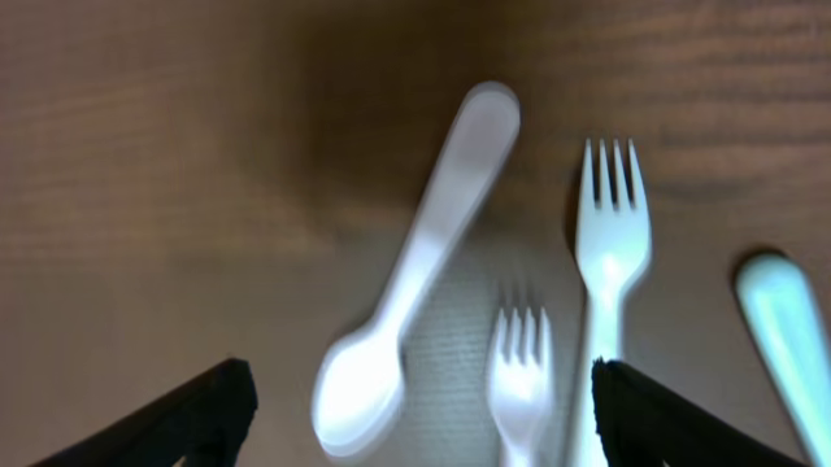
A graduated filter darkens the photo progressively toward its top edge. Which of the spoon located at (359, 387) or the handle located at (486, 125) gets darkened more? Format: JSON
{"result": "the handle"}
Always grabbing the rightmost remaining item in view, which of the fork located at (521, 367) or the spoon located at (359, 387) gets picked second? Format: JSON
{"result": "the spoon"}
